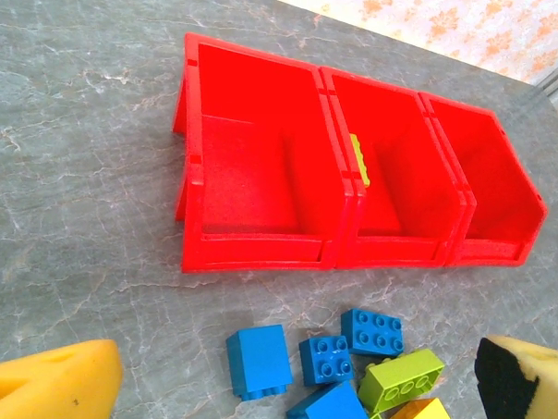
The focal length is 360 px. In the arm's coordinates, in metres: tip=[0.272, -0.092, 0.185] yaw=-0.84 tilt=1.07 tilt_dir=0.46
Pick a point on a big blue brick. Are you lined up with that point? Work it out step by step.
Big blue brick: pixel (257, 350)
Spot straight below the gripper: (179, 410)
Error right in the picture: about 0.039 m
Error up in the picture: about 0.035 m
Picture right, in the arm's axes = (cos(yaw), sin(yaw)) = (cos(-0.84), sin(-0.84)) = (0.667, -0.745)
Picture up, in the arm's axes = (-sin(yaw), cos(yaw)) = (0.745, 0.667)
Move = error right * picture right + error up * picture up = 0.039 * (0.667, -0.745) + 0.035 * (0.745, 0.667) = (0.052, -0.006) m
Goal = tip + move = (0.272, -0.092) + (0.052, -0.006) = (0.324, -0.098) m
Length of the move = sqrt(0.052^2 + (-0.006)^2) = 0.052 m
Lined up (within 0.02 m)? 0.052 >= 0.02, so no
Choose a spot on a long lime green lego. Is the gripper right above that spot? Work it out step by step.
Long lime green lego: pixel (393, 382)
Spot straight below the gripper: (179, 410)
Error right in the picture: about 0.141 m
Error up in the picture: about 0.020 m
Picture right, in the arm's axes = (cos(yaw), sin(yaw)) = (cos(-0.84), sin(-0.84)) = (0.667, -0.745)
Picture up, in the arm's axes = (-sin(yaw), cos(yaw)) = (0.745, 0.667)
Move = error right * picture right + error up * picture up = 0.141 * (0.667, -0.745) + 0.020 * (0.745, 0.667) = (0.109, -0.092) m
Goal = tip + move = (0.272, -0.092) + (0.109, -0.092) = (0.381, -0.184) m
Length of the move = sqrt(0.109^2 + (-0.092)^2) = 0.143 m
Lined up (within 0.02 m)? 0.143 >= 0.02, so no
